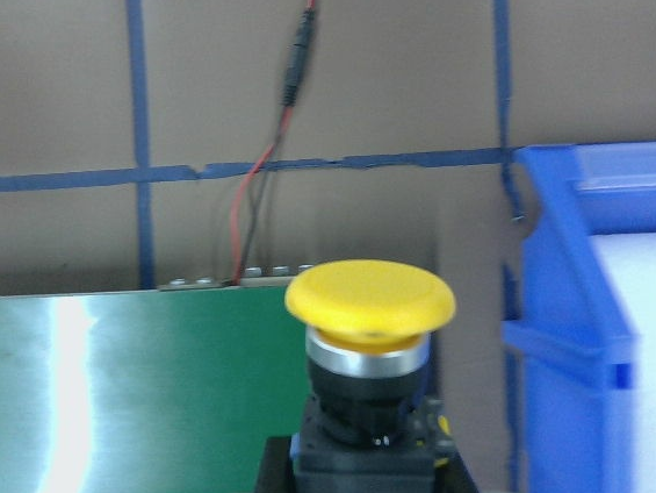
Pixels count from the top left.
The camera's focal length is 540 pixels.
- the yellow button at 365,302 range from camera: 12.7 centimeters.
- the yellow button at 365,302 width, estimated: 4.1 centimeters.
